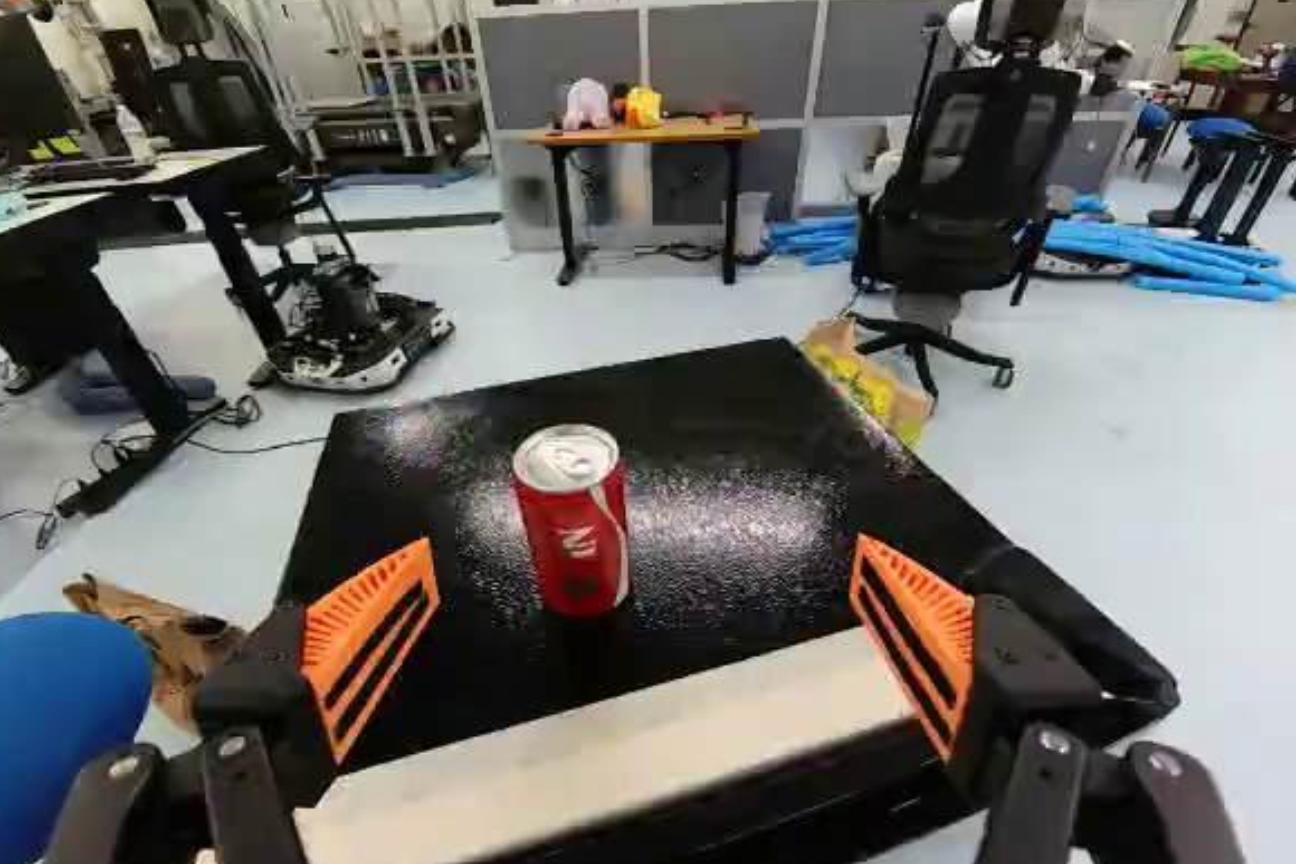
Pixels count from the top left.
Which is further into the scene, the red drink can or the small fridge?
the small fridge
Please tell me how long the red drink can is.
11.0 cm
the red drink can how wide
5.2 cm
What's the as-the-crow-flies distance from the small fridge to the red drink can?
19.8 cm
